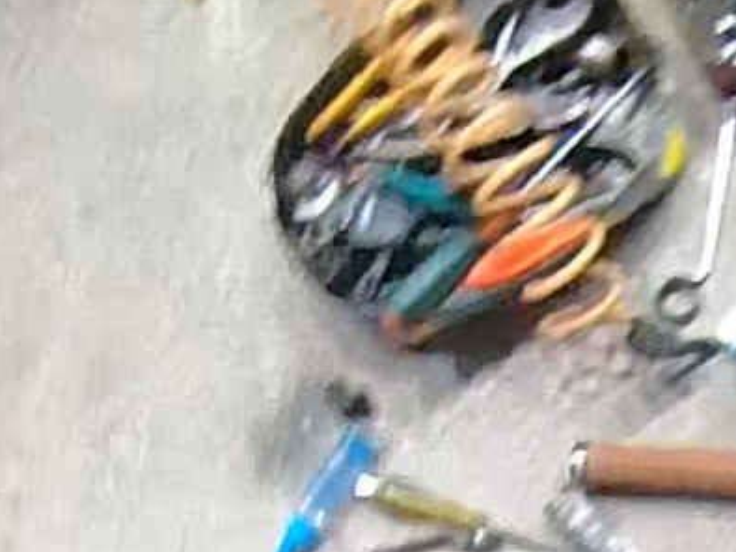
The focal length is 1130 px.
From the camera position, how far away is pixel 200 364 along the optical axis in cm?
95.0

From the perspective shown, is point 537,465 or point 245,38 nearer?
point 537,465

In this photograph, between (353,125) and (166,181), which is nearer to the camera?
(353,125)

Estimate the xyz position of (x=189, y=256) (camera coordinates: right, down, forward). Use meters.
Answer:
(-0.142, -0.014, 0.973)

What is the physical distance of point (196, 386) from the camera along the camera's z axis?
0.949 metres

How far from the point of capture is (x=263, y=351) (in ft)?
3.043

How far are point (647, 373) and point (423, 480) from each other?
0.192 metres

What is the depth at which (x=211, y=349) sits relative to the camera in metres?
0.947

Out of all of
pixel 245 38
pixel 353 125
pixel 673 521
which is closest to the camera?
pixel 673 521

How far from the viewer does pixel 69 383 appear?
3.237ft

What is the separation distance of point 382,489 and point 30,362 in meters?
0.329

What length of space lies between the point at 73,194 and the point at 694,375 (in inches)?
21.38

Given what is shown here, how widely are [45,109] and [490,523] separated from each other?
0.522m

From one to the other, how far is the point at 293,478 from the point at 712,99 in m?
0.434

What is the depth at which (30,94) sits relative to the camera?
1.050m

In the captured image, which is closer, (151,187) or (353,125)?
(353,125)

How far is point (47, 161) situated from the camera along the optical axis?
1.032m

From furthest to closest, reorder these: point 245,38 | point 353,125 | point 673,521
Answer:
point 245,38
point 353,125
point 673,521

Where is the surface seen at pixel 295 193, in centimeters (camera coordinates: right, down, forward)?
(-5.1, -6.1, 88.5)

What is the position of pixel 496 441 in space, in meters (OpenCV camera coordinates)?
(0.100, 0.128, 0.867)

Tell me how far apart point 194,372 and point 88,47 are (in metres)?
0.298

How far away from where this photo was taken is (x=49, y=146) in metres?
1.033

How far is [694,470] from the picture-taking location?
0.793m
